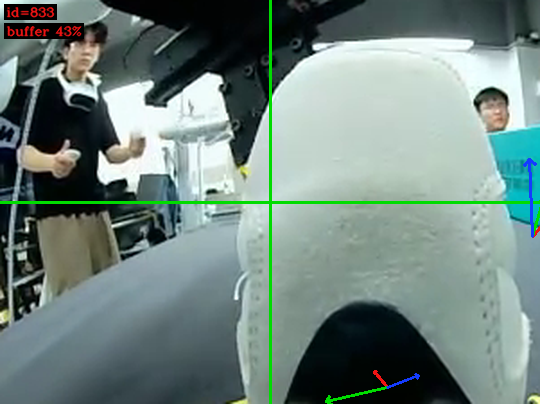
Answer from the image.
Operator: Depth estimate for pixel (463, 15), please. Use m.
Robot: 4.40
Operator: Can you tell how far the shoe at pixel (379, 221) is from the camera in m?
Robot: 0.07
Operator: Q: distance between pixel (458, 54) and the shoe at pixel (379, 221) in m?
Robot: 5.56
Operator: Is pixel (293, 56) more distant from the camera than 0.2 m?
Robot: No.
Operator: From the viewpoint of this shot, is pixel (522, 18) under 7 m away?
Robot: Yes.
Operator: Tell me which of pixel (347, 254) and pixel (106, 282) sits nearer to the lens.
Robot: pixel (347, 254)
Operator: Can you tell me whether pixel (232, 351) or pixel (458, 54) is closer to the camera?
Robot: pixel (232, 351)
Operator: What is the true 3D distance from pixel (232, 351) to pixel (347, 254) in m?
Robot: 0.17
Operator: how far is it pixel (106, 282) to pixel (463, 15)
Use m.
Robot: 5.55
